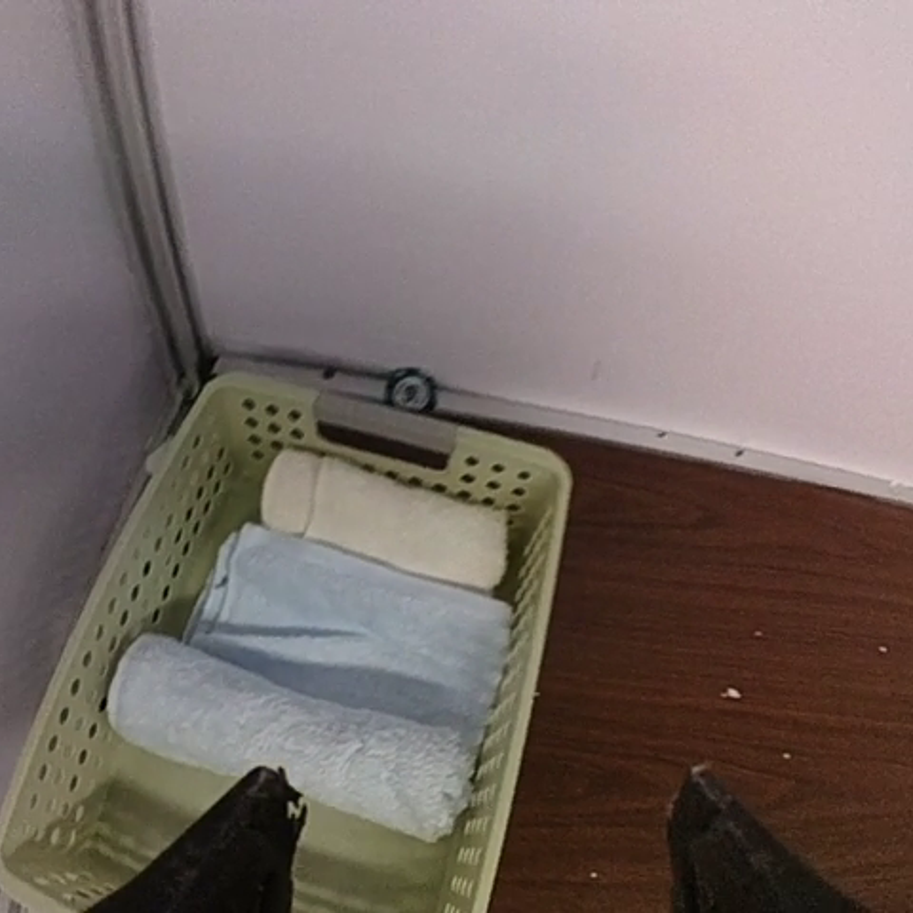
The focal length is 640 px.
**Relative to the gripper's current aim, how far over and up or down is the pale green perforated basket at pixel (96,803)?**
20.2 cm to the left, 18.3 cm down

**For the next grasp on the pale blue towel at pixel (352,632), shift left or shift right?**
left

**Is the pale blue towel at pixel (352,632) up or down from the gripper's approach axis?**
down

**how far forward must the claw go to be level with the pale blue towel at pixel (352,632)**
20.3 cm

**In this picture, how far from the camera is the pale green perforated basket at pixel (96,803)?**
27.0 cm

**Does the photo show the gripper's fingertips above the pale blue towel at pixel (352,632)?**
no

